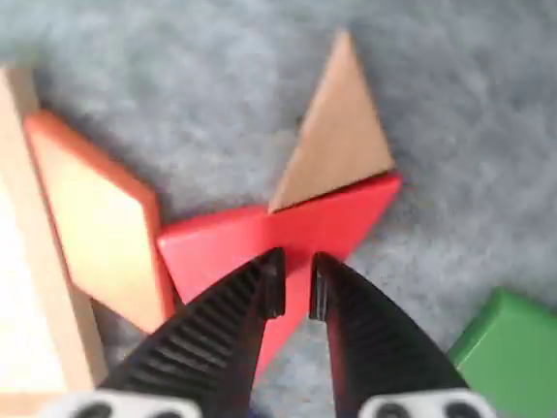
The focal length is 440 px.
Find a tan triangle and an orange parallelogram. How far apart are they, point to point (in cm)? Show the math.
Tan triangle: pixel (334, 139), depth ~ 10.6 cm
Orange parallelogram: pixel (98, 223), depth ~ 11.6 cm
Offset across the image ~ 6.5 cm
Depth offset = 11.6 - 10.6 = 1.0 cm
Distance = sqrt(offset across the image**2 + depth offset**2) = sqrt(6.5**2 + 1.0**2) = 6.6 cm
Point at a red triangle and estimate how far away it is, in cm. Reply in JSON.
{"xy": [329, 216], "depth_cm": 11.7}
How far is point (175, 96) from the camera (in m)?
0.110
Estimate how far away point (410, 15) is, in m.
0.099
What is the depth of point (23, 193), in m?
0.113
